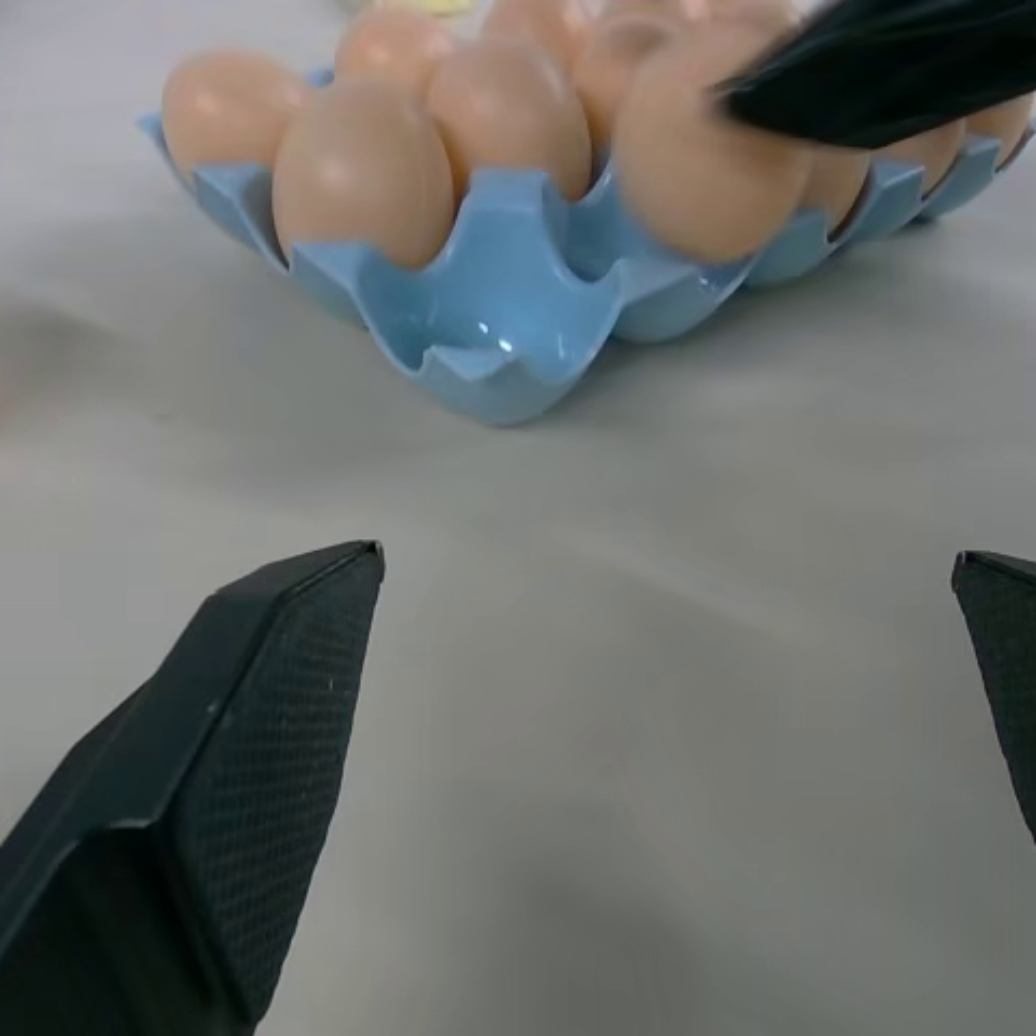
(1) In this wrist-camera shot, is the smooth tan egg at (229, 102) to the right or the left of the smooth tan-orange egg at (398, 44)?
Solution: left
(2) In the robot's view, is the smooth tan egg at (229, 102) wider than 70 mm?
Solution: no
(3) Horizontal position check: is the smooth tan egg at (229, 102) right or left of the egg carton at (540, 279) in the image?
Solution: left
